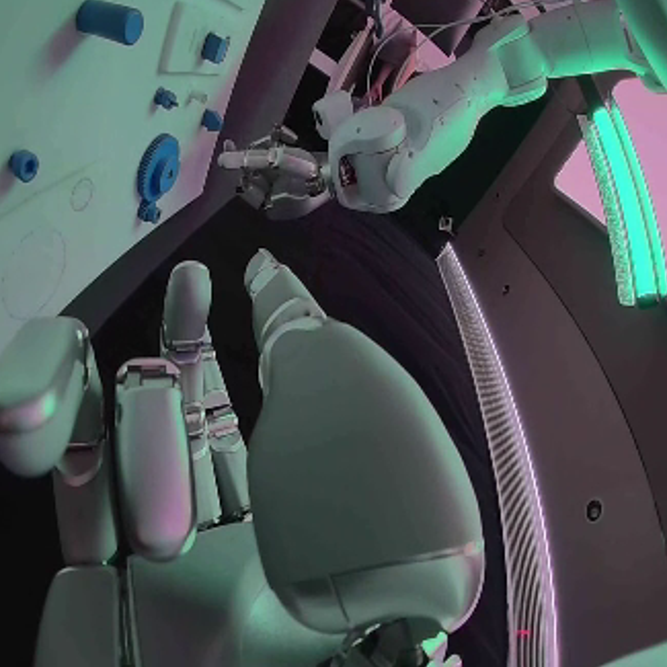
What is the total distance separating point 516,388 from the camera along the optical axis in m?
1.526

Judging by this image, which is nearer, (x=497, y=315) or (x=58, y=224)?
(x=58, y=224)

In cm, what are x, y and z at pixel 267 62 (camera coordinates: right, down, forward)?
(-8.4, -35.4, 36.5)

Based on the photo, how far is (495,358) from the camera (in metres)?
1.779

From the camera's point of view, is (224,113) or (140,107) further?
(224,113)

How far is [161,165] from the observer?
21.6 centimetres

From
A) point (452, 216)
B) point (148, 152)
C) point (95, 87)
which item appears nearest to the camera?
point (95, 87)

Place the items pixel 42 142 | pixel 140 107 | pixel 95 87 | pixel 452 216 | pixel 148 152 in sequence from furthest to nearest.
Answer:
pixel 452 216 > pixel 148 152 > pixel 140 107 > pixel 95 87 > pixel 42 142

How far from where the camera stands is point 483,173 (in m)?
2.792

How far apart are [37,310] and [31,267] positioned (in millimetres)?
39

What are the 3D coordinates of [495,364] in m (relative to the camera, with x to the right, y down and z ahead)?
(1.104, 0.146, 1.748)

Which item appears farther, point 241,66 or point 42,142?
point 241,66

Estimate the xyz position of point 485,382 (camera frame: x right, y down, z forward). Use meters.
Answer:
(1.015, 0.239, 1.725)

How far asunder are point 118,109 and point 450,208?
3220mm

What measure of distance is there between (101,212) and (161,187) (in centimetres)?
6.8

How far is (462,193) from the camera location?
2.836 m

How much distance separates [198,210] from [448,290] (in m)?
2.514

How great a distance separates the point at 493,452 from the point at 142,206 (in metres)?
1.752

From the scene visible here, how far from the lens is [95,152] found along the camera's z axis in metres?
0.130

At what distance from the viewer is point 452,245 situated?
9.587 ft

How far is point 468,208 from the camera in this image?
2.886 meters

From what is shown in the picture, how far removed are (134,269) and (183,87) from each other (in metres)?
0.196

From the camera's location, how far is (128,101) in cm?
14.5
